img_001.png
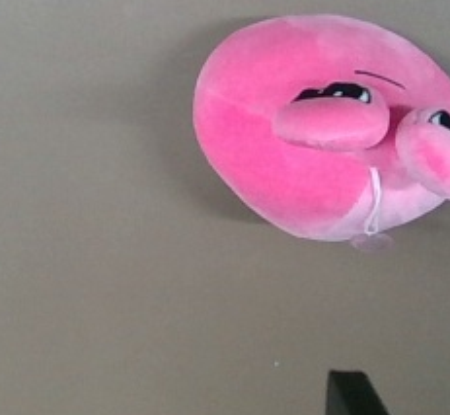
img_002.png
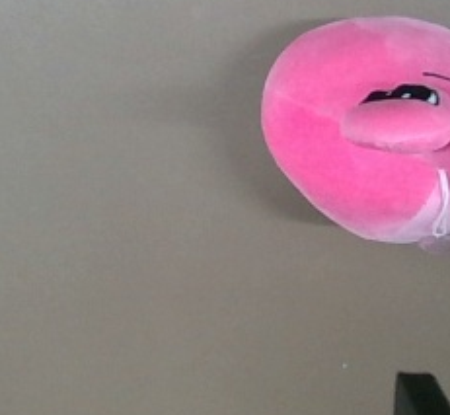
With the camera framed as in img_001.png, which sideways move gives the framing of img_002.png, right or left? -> Left.
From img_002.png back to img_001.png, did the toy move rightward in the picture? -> No.
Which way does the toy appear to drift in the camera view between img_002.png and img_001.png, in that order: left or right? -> Left.
